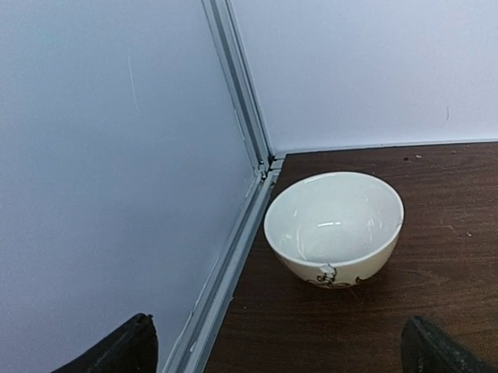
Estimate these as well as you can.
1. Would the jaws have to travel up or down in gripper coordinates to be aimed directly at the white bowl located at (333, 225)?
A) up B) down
B
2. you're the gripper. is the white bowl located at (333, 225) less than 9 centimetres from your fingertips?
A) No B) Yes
A
